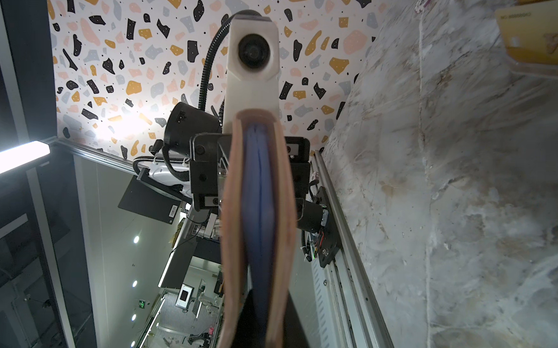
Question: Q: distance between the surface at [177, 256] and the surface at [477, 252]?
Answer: 90.4 cm

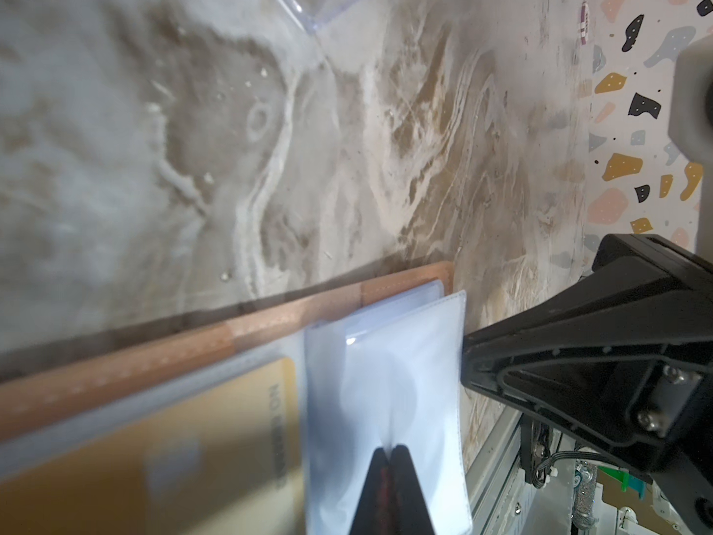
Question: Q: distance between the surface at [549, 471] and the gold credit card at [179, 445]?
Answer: 39.4 cm

